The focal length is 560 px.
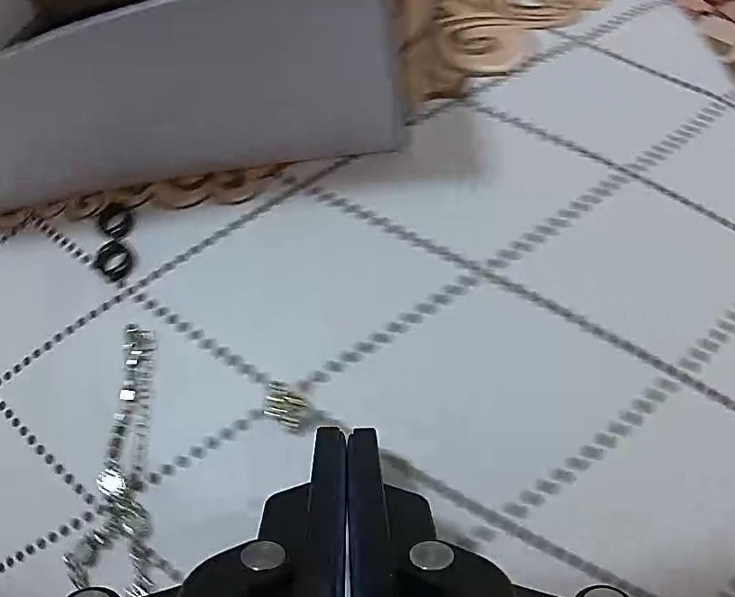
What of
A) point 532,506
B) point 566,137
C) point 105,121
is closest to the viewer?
point 532,506

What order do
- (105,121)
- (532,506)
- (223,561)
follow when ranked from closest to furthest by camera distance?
1. (223,561)
2. (532,506)
3. (105,121)

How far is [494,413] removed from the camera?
13.7 cm

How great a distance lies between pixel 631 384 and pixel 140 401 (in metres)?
0.136

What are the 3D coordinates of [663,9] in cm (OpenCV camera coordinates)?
(13.6, -13.1, 20.2)

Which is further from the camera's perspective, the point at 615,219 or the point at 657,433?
the point at 615,219

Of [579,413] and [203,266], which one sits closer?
[579,413]

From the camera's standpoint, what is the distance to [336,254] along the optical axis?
0.533 ft

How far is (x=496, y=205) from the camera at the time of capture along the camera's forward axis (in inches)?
6.46

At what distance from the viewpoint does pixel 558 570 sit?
118 millimetres

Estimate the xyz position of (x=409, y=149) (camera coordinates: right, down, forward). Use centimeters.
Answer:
(1.4, -4.9, 17.7)

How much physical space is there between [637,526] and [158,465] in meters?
0.127

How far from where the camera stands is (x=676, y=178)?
0.532ft

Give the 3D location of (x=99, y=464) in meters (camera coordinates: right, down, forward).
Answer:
(-0.076, 0.047, 0.141)

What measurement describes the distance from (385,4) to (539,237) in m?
0.079

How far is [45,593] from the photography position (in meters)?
0.124

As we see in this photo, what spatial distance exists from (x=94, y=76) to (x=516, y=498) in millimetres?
159

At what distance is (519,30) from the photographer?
199 mm

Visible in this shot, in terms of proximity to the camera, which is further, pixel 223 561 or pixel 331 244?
pixel 331 244

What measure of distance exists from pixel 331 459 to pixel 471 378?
0.166ft

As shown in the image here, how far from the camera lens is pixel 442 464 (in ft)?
0.436

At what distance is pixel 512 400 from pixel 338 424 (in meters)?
0.045

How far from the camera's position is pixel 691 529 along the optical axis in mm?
117
